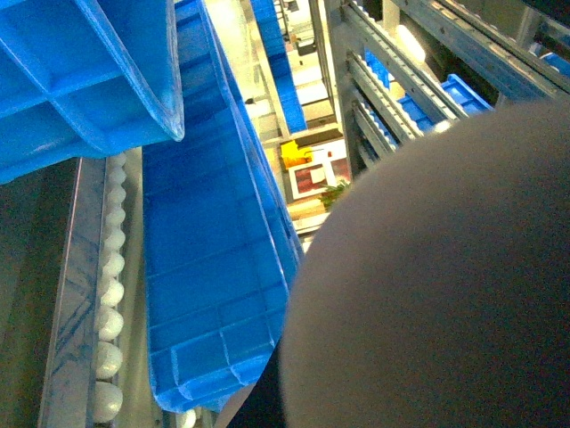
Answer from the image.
Which is closer to where the photo was taken from, point (306,325) or point (212,165)?
Answer:
point (306,325)
farther from camera: point (184,278) or point (289,343)?
Answer:
point (184,278)
What distance is there between point (212,165) and point (397,61)? No need to be exact.
Answer:
493 millimetres
Where along the depth axis is point (397,61), counting from the camera? No need to be exact.
Answer:
735 millimetres
Estimate, in the real 3D scene, the distance from point (289,343) to point (334,232). No need to be exact.
Answer:
24 millimetres
Along the viewing direction, how far away is point (334,232)? No need to be exact.
Answer:
70 millimetres
In this picture, how far from the camera is point (508,369)? No need to be exact.
Answer:
45 millimetres
